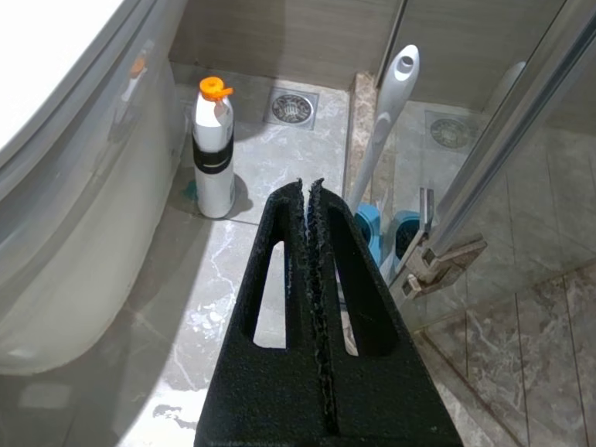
What is the distance between the camera and the grey tile floor near 193,302? Roughly 76.4 cm.
What is the distance between the camera and the orange cap near 211,88? Roughly 63.4 cm.
What is the distance between the camera and point 585,91? Roughly 33.7 cm.
What is the distance between the camera and point 519,13? Roughly 83.4 cm.
